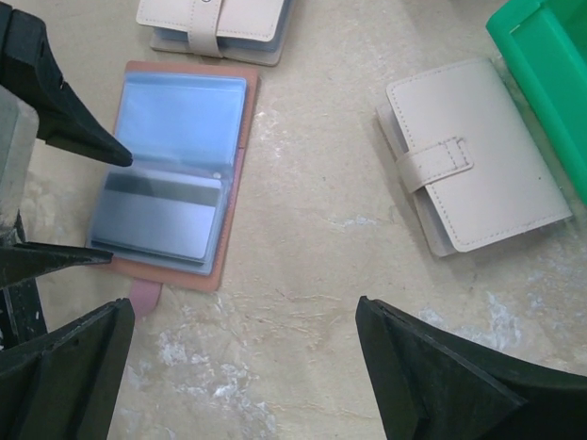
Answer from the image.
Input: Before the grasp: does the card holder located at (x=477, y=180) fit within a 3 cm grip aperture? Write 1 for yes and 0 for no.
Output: 0
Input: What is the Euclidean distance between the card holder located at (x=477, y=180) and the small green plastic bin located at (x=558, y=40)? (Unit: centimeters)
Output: Around 8.2 cm.
